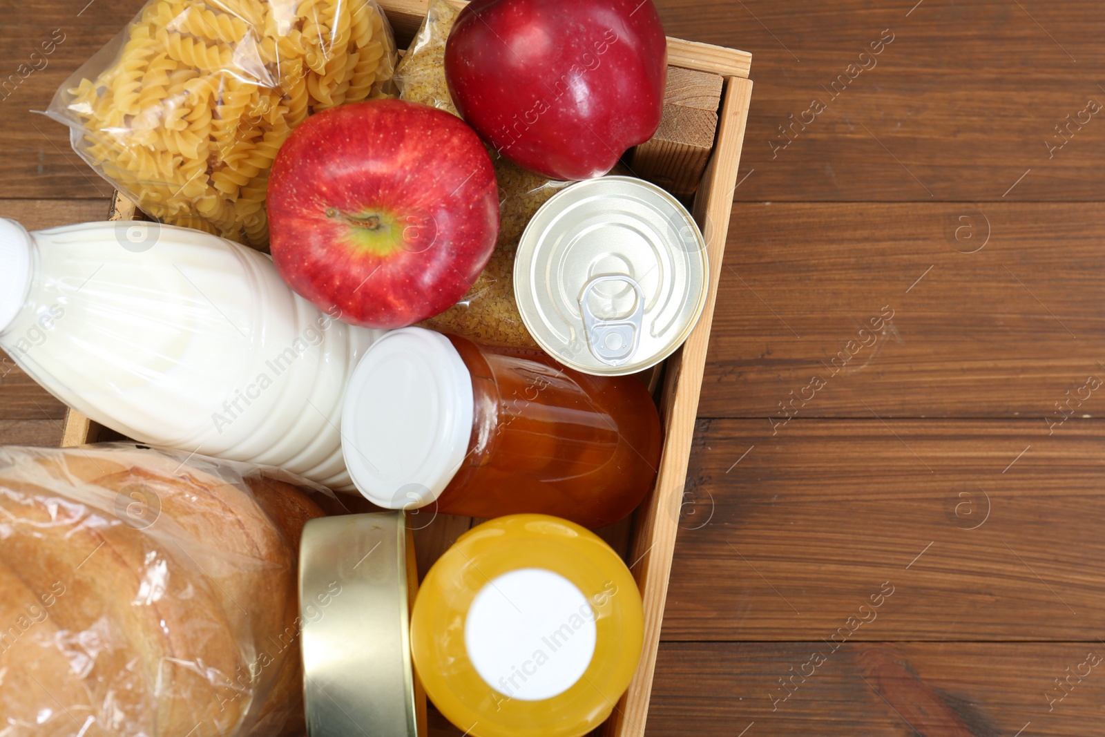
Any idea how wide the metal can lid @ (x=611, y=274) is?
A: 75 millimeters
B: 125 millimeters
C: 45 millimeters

A

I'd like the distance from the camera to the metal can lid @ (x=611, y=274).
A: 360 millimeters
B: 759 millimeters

A

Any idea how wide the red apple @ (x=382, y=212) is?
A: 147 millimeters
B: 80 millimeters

B

